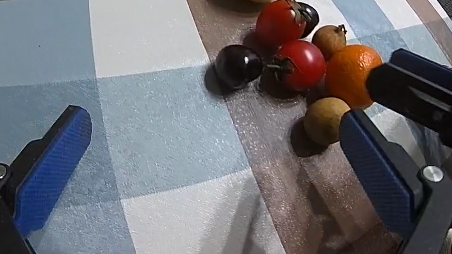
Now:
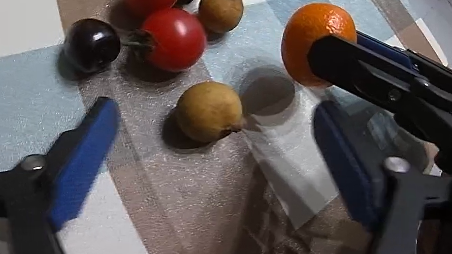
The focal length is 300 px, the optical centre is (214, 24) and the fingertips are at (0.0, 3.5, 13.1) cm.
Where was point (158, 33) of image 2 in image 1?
[294, 58]
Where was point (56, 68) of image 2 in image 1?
[204, 84]
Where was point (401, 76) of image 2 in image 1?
[445, 98]
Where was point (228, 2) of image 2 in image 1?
[336, 38]
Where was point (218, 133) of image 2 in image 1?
[337, 138]
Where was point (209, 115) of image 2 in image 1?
[335, 122]
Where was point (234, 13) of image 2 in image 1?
[340, 47]
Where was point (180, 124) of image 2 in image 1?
[308, 131]
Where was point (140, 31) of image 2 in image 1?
[279, 57]
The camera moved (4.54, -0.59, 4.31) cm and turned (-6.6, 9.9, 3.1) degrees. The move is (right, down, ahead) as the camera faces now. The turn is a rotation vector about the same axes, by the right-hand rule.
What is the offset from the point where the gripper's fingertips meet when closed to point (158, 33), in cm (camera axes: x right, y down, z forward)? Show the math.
Match in image 1: (294, 58)
Lens distortion: small
With the camera's turn undone = (294, 58) rotated by (6.6, -9.9, -3.1) degrees = (241, 20)
Disparity in x = 241 - 158 = 83 px
Pixels from centre = 241 - 214 = 27 px
Depth = (focal length × move right - pixels from centre × move ahead) / disparity = (300 × 4.54 - 27 × 4.31) / 83 = (1362 - 116.37) / 83 = 1245.63 / 83 = 15.0 cm
Right of the camera = (x - centre x) × depth / focal length = (158 - 214) × 15.0 / 300 = -2.8 cm
Down from the camera = (y - centre y) × depth / focal length = (33 - 24) × 15.0 / 300 = 0.5 cm
From the fingertips = (right, down, depth) - fingertips = (-2.8, 0.5, 15.0) - (0.0, 3.5, 13.1) = (-2.8, -3.0, 1.9) cm
Between the fingers? no
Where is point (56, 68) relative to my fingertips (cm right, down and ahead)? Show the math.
Match in image 1: (204, 84)
Lens distortion: too large to triangulate
Estimated depth ≈ 13.9 cm
Right of the camera ≈ -8.1 cm
Down from the camera ≈ 2.3 cm
From the fingertips = (right, down, depth) - fingertips = (-8.1, 2.3, 13.9) - (0.0, 3.5, 13.1) = (-8.1, -1.2, 0.8) cm
Between the fingers? no
